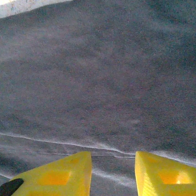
(1) In the image from the wrist camera, what shift lines the gripper up on the t-shirt located at [109, 73]?
Solution: 0.2cm left, 2.2cm up
(2) how much further does the gripper need to advance to be level with the t-shirt located at [109, 73]
Solution: 6.9cm
